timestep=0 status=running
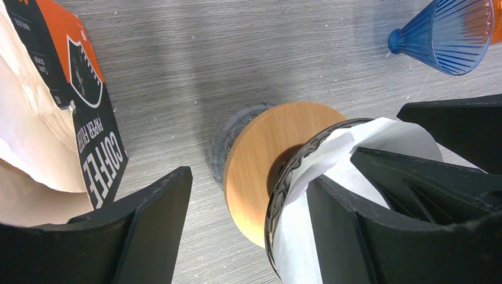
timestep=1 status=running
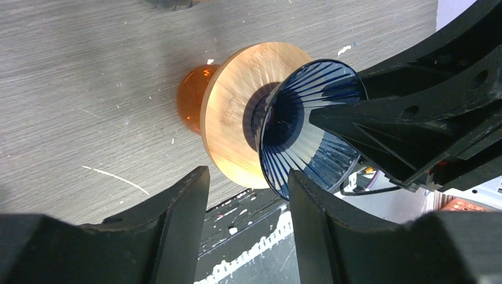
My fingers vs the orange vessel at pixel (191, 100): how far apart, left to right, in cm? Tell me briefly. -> About 6.6 centimeters left, I think.
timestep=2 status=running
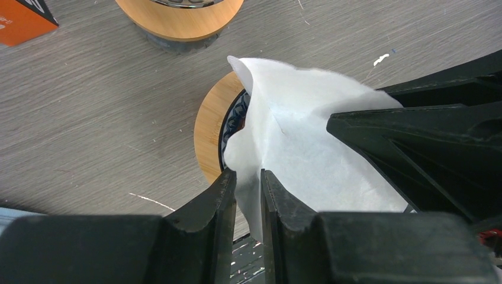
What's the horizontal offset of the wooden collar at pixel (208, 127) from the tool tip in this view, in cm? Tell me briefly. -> Roughly 3.0 centimeters left for the wooden collar at pixel (208, 127).
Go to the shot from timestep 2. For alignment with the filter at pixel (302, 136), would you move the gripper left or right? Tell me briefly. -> Right, as far as I can tell.
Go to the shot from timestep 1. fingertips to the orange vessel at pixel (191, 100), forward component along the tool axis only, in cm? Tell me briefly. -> Something like 14.6 centimeters.
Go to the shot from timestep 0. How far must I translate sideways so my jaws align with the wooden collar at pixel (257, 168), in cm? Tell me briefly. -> 0.7 centimeters right, approximately.
